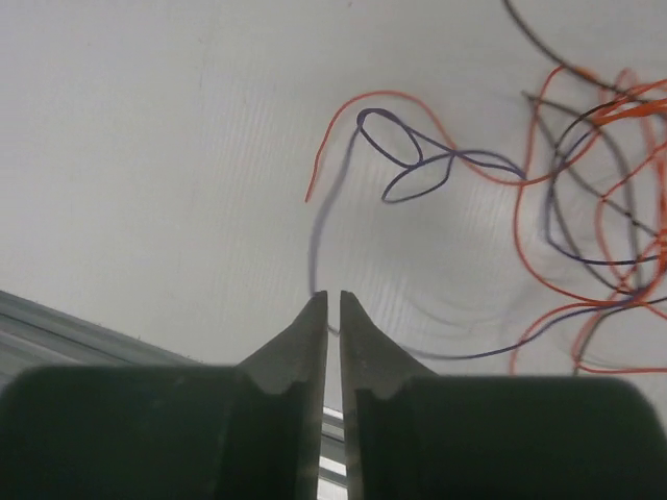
- I'd like the distance from the camera to the surface at (x=610, y=257). (Unit: centimeters) Format: JSON
- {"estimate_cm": 23.8}
- Can you tell if the surface at (x=566, y=136) is closer to the camera than the surface at (x=146, y=325)? Format: JSON
- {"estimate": true}
- Along the viewing direction, how far away is the surface at (x=482, y=327) in centimeters? Format: JSON
- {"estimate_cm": 26.3}
- what depth is the surface at (x=647, y=203) at
(Unit: centimeters) Format: JSON
- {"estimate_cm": 22.9}
